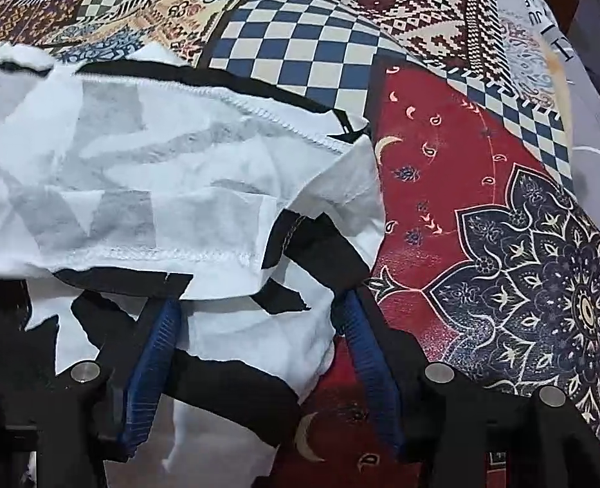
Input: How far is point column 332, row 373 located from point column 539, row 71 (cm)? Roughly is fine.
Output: 31 centimeters
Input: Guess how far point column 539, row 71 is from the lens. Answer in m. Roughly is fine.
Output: 0.28 meters
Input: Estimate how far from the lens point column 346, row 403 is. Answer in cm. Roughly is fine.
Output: 11 centimeters
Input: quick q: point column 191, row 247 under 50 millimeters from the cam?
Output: no
